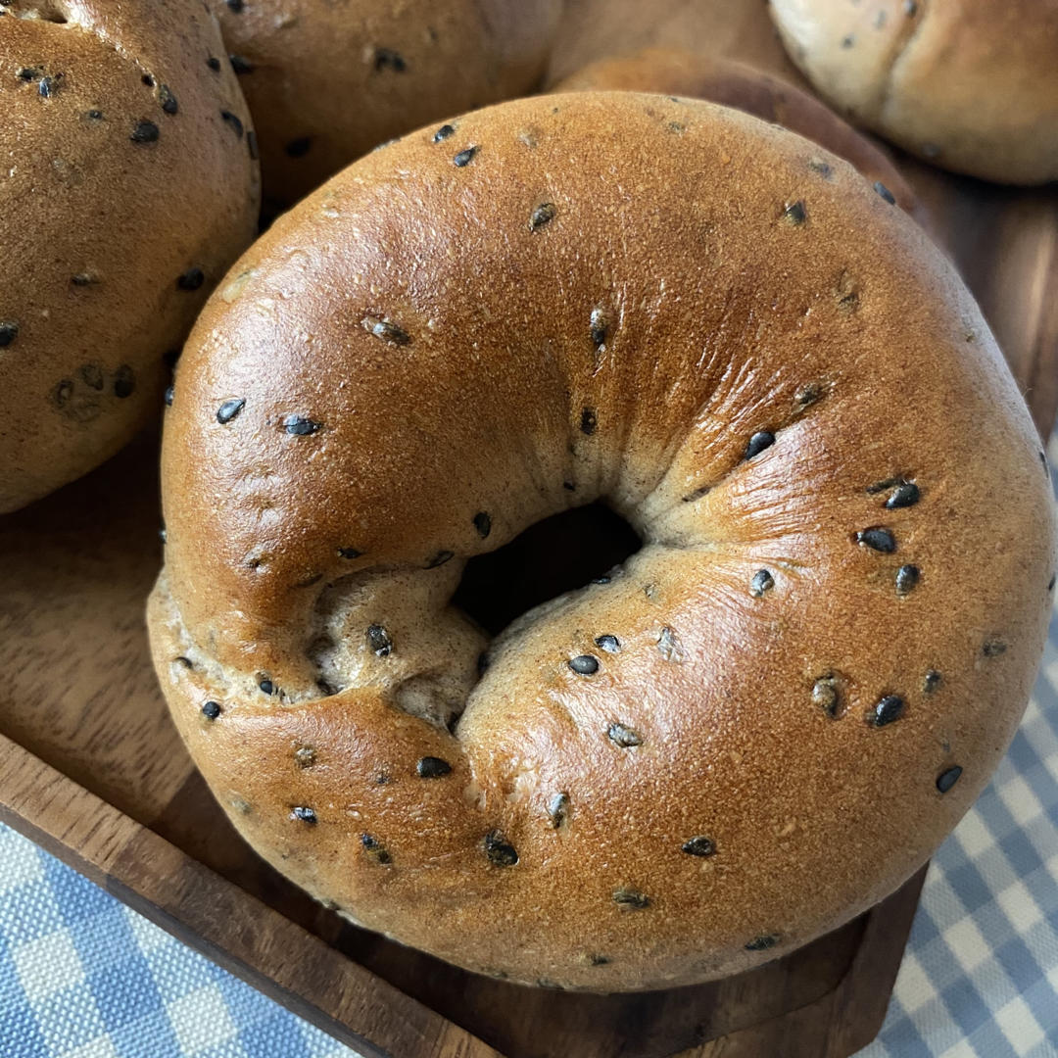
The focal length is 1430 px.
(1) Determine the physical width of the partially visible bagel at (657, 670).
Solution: 10.0 cm
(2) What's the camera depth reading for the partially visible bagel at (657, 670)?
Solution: 15.7 cm
